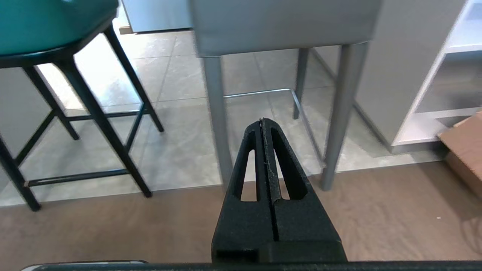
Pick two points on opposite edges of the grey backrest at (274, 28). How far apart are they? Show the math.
Physical size ≈ 39.0 cm
Edge pixels: (193, 28), (373, 28)
Size in the image = 373 - 193 = 180 px
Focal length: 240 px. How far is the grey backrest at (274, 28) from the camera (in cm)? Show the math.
Distance = focal length · physical size / size in the image = 240 · 39.0 / 180 = 52.0 cm
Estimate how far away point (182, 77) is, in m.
1.615
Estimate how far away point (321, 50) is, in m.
1.514
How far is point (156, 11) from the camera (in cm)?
216.7
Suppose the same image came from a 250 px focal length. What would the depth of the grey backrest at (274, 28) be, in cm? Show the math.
Distance = focal length · physical size / size in the image = 250 · 39.0 / 180 = 54.2 cm
